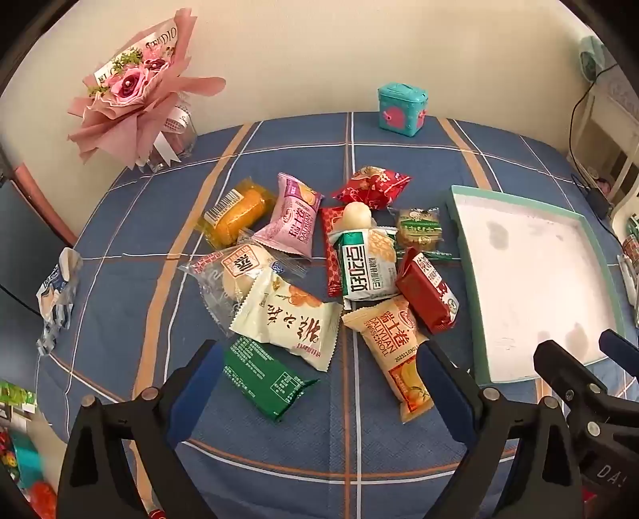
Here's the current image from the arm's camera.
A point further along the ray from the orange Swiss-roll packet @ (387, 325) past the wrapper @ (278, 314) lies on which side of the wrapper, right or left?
Left

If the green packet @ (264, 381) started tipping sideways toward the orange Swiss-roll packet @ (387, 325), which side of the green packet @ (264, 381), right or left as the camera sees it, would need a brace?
Right

